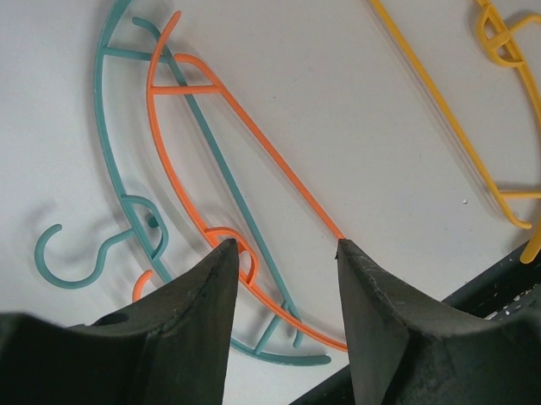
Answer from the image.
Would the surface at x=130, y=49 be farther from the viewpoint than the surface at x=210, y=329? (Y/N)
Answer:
Y.
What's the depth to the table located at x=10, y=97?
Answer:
Around 13.5in.
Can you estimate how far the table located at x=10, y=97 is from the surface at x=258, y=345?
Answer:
Around 12.6in.
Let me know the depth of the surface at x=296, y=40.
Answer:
Around 13.3in.
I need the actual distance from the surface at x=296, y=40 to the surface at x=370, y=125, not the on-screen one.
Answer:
Around 4.1in.
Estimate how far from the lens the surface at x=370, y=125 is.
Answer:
Around 13.5in.
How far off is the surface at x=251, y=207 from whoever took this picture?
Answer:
Around 13.8in.
